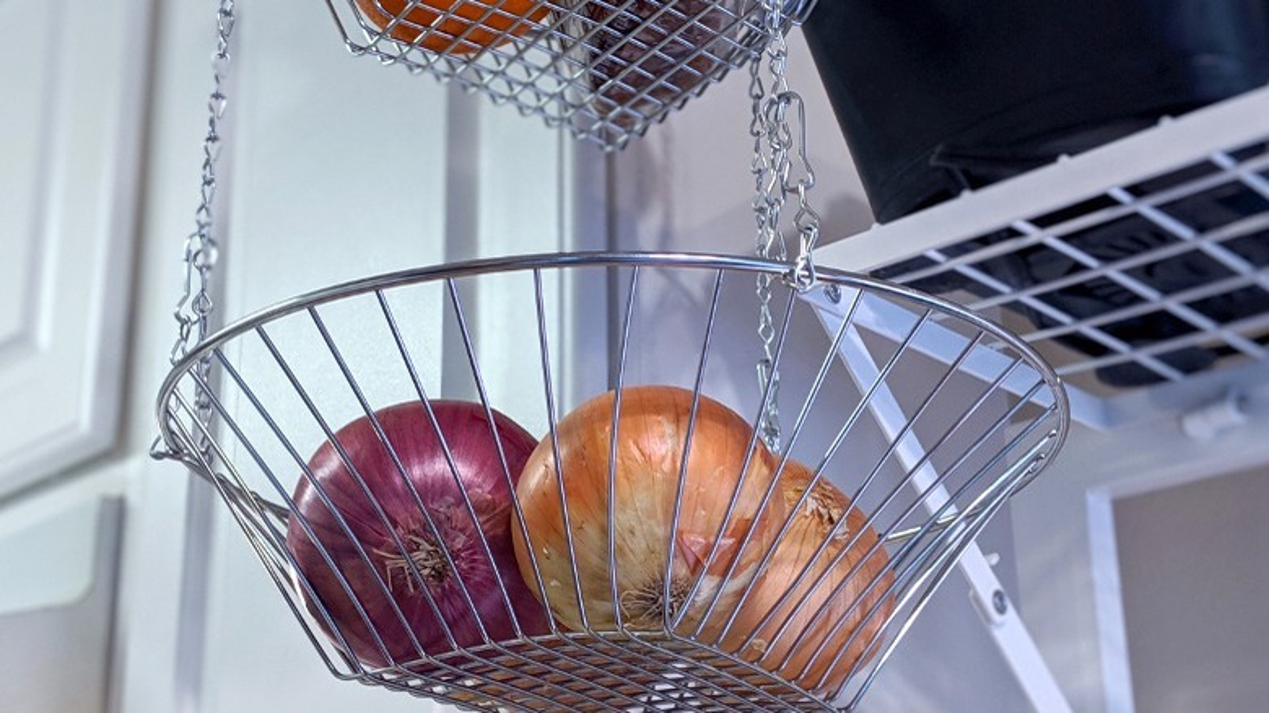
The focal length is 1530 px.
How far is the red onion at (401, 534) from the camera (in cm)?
49.5
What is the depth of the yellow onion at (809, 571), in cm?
48.7
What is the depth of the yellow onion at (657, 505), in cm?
46.6
